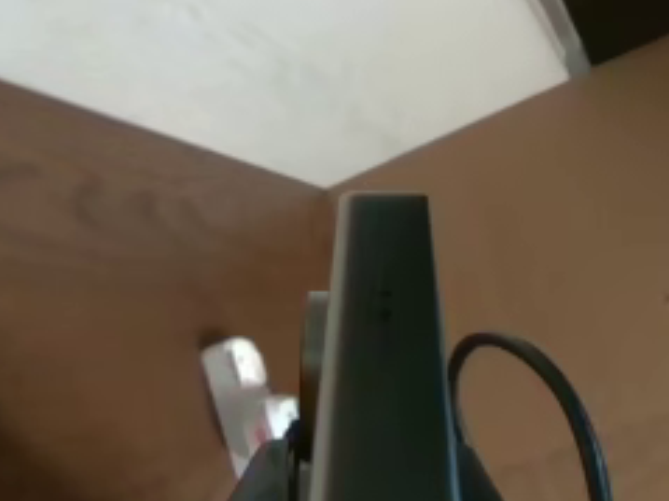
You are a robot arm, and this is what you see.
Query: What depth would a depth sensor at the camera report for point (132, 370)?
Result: 69.2 centimeters.
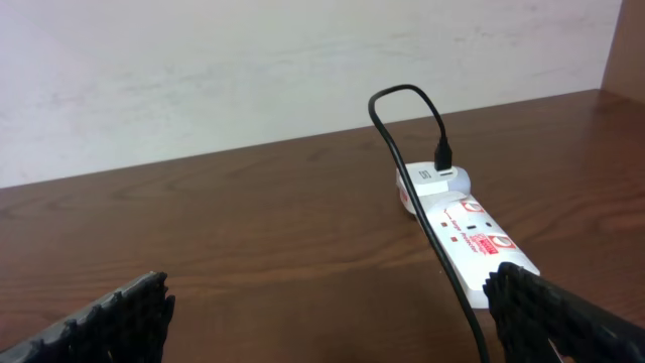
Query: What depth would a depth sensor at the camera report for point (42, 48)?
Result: 51.7 centimeters.
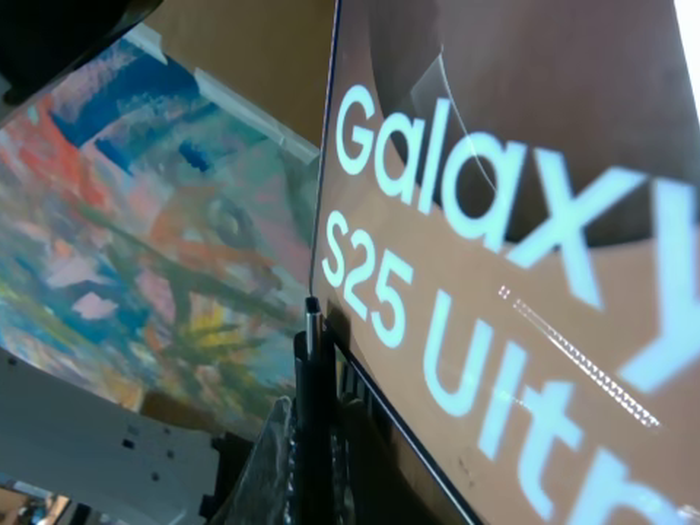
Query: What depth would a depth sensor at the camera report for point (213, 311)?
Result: 116.9 centimeters.
